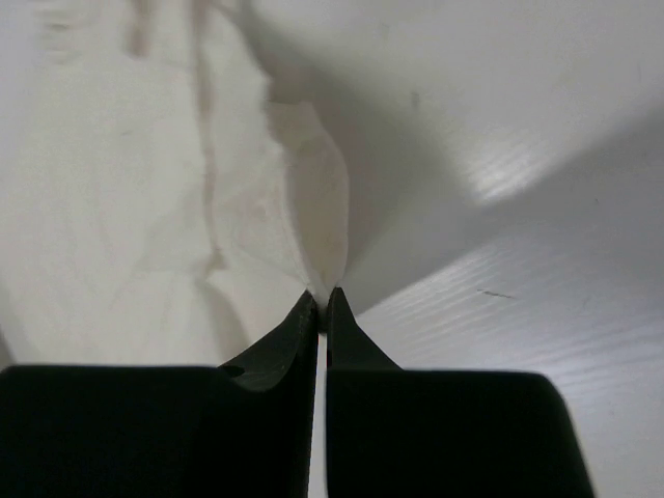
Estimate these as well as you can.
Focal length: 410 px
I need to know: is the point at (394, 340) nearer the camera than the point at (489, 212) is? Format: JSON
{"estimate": false}
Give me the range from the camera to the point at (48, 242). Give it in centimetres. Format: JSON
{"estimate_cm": 49.5}
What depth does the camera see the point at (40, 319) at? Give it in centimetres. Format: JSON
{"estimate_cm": 57.0}
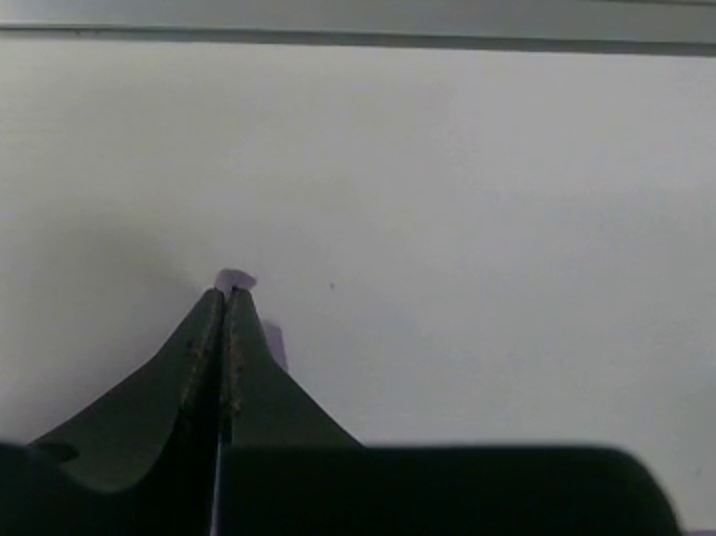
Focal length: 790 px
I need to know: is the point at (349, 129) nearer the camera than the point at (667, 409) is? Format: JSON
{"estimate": true}
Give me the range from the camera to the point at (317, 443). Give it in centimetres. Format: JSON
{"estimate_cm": 8.1}
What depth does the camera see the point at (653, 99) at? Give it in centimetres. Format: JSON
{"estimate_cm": 41.4}
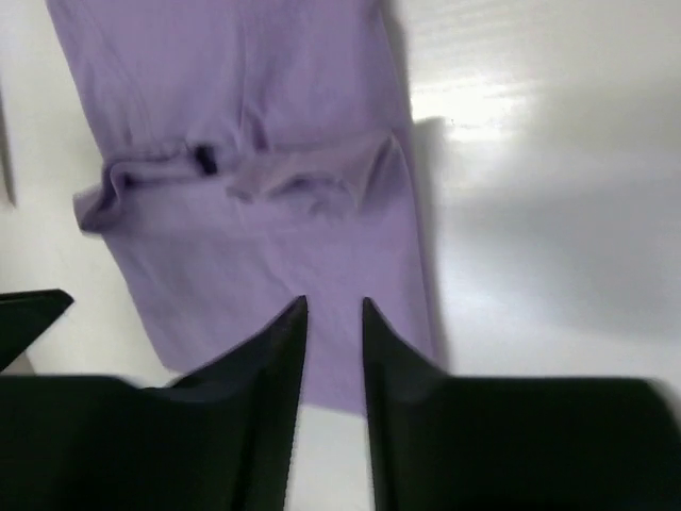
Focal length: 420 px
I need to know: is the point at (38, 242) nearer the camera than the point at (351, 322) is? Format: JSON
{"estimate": false}
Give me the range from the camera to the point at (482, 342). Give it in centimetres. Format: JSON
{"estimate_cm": 23.0}
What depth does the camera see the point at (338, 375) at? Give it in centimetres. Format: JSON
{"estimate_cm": 29.4}
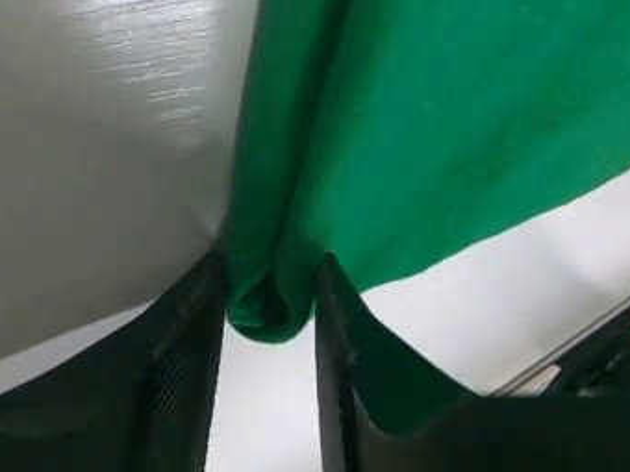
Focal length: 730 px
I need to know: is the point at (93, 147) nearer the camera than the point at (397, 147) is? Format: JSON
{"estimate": true}
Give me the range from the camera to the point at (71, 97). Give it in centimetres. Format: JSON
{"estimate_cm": 9.8}
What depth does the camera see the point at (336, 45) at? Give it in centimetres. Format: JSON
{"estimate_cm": 11.8}
